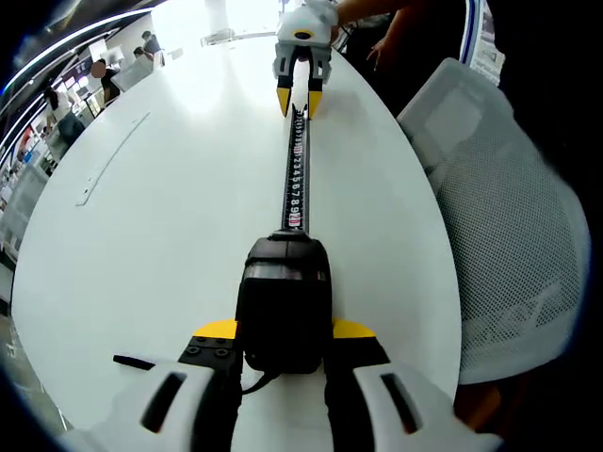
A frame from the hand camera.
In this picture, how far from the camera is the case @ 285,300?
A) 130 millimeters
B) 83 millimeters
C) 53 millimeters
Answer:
B)
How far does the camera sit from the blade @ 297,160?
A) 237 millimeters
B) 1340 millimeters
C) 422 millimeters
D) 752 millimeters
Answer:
A)
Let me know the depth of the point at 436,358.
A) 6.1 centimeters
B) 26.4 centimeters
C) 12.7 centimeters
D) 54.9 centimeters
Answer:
C)
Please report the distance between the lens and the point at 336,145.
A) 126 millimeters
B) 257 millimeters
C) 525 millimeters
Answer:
B)
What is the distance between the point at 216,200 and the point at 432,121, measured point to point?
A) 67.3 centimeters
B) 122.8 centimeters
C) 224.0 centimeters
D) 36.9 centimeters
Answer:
D)
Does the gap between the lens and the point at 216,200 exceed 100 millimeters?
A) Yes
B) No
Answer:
A)
